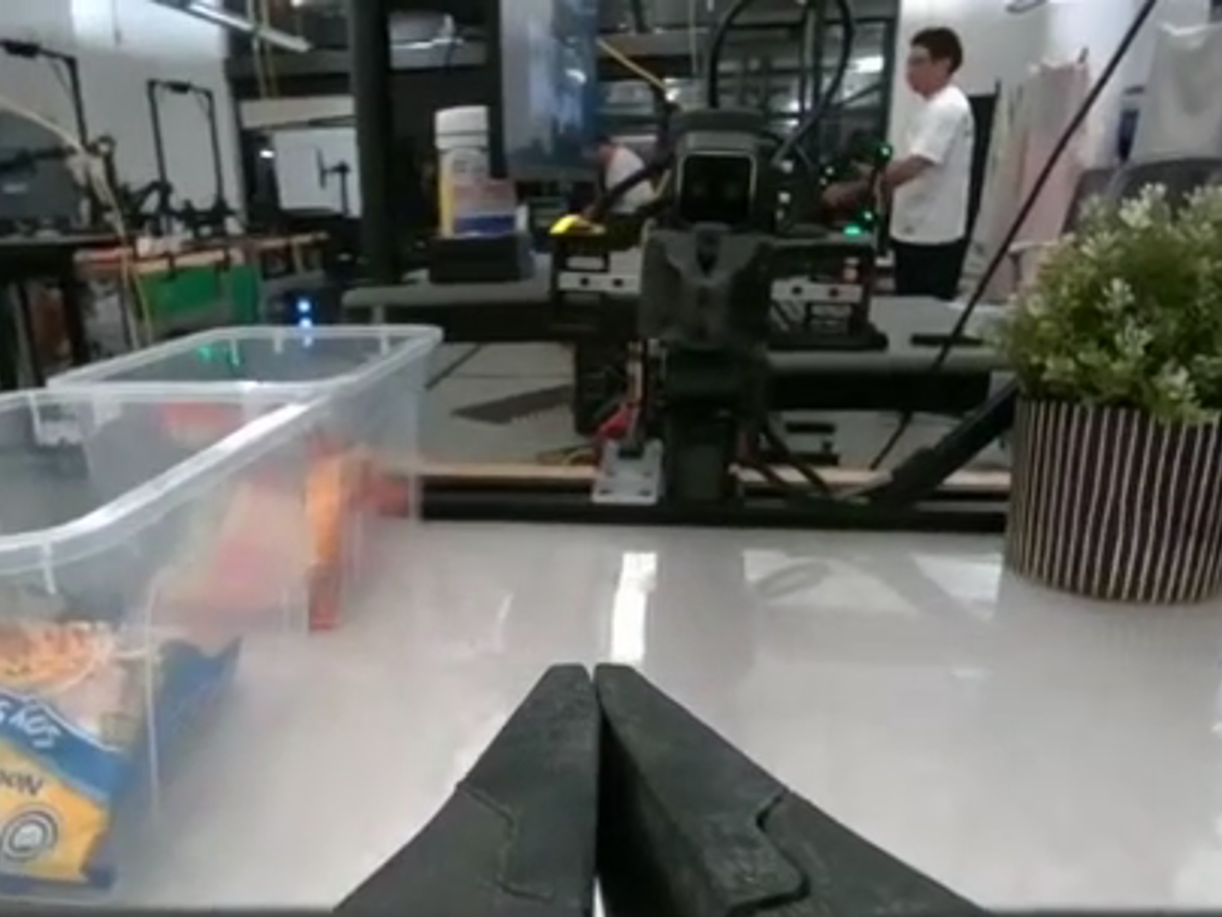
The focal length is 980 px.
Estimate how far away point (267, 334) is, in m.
0.752
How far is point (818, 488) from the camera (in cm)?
74.7
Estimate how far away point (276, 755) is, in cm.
45.0
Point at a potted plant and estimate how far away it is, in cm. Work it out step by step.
Pixel: (1163, 331)
Edge pixels: (1157, 188), (1179, 599)
Apparent size = sqrt((1179 - 1157)^2 + (599 - 188)^2) = 412 px
True size ≈ 23.4 cm
Depth = focal length * true size / apparent size = 980 * 23.4 / 412 = 55.7 cm
